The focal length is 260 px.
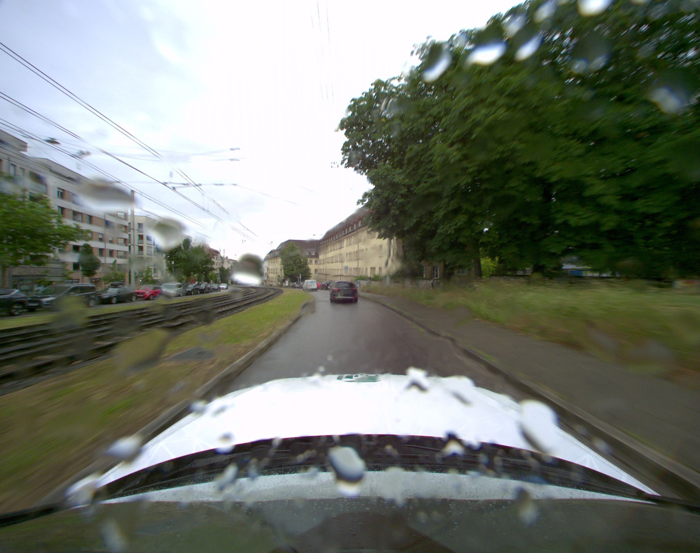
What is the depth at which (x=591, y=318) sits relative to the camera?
16.9 feet

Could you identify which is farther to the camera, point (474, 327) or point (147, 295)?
point (147, 295)

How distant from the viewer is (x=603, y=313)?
510 cm

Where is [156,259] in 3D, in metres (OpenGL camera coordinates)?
(-56.60, 4.43, -74.83)

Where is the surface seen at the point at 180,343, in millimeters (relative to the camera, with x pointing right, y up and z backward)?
(-4013, -1543, -6016)

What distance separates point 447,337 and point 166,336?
7.60 meters

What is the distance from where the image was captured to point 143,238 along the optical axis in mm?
67710

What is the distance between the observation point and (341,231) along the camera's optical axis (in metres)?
79.3

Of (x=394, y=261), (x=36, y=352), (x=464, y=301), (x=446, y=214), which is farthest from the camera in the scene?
(x=394, y=261)

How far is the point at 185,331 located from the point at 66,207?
184ft

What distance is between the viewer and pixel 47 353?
241 inches

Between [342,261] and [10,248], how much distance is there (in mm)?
59817

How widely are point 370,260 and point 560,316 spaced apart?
46.2 metres

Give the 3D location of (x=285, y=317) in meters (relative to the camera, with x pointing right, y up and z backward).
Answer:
(-2.53, -1.54, -9.55)

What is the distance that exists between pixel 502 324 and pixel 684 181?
342 inches

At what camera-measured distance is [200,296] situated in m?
26.5

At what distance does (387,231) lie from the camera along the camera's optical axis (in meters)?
19.8

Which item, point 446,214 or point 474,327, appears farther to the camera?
point 446,214

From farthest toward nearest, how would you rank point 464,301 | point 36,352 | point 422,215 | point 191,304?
point 191,304, point 422,215, point 464,301, point 36,352

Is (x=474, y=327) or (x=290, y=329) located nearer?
(x=474, y=327)

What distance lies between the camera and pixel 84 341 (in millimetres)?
7117

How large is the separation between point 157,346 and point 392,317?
7298 mm

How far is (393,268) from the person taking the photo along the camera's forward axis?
41.9 m
